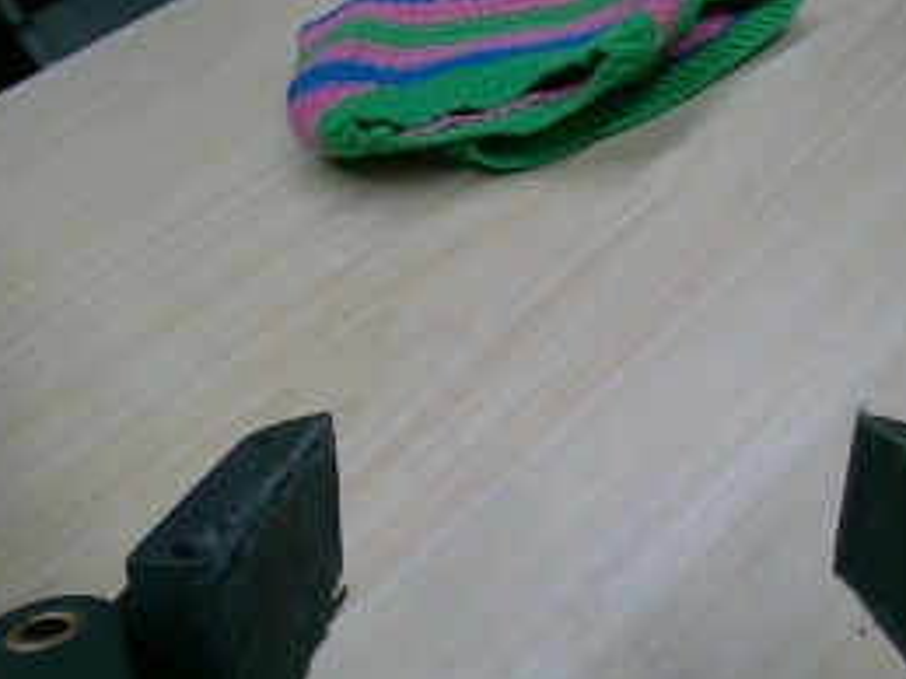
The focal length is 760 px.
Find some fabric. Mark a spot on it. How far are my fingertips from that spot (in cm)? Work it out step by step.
Where the fingertips would meet: at (589, 467), depth ≈ 11.4 cm
Fabric: at (491, 82), depth ≈ 27.4 cm
Ahead = object depth - fingertip depth = 27.4 - 11.4 = 16.0 cm
Right of the fingertips ≈ -2.2 cm
Down from the fingertips ≈ -12.9 cm
Straight-line distance = √(ahead² + right² + down²) = √(16.0² + (-2.2)² + (-12.9)²) = 20.7 cm
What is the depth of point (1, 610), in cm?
19.5
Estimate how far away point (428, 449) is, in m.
0.197
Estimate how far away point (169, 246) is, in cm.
28.4
